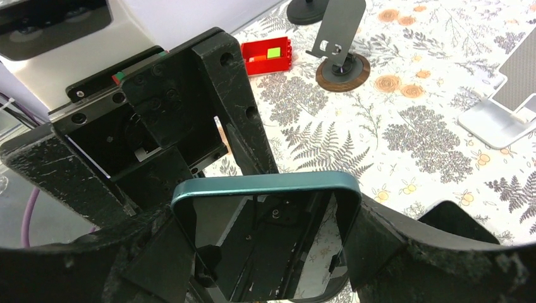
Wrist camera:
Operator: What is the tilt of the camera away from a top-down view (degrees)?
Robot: approx. 37°
